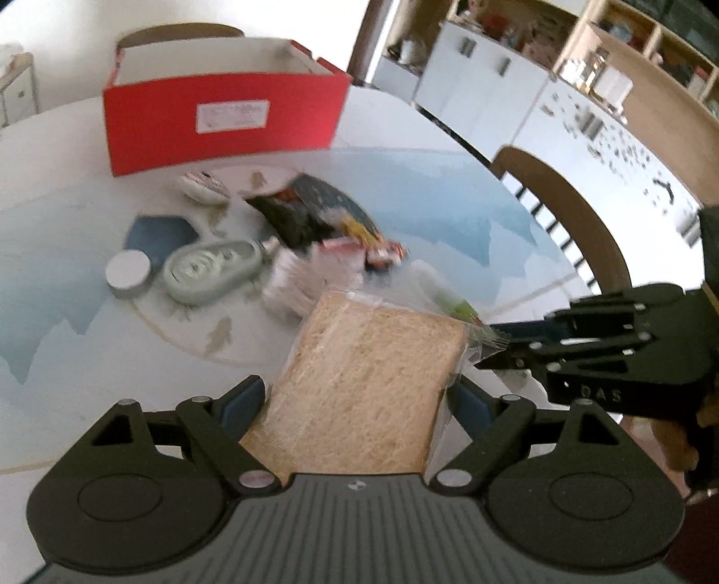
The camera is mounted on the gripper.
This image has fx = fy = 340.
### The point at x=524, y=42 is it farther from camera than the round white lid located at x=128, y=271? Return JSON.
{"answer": true}

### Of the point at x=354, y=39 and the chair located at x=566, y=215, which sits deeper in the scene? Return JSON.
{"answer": "point at x=354, y=39"}

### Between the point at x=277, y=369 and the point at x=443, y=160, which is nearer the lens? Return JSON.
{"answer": "point at x=277, y=369"}

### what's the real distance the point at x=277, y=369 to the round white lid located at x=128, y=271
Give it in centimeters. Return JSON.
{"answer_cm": 14.1}

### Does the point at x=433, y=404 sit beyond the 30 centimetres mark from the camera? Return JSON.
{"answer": false}

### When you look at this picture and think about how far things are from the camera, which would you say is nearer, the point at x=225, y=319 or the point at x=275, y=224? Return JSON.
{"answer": "point at x=225, y=319"}

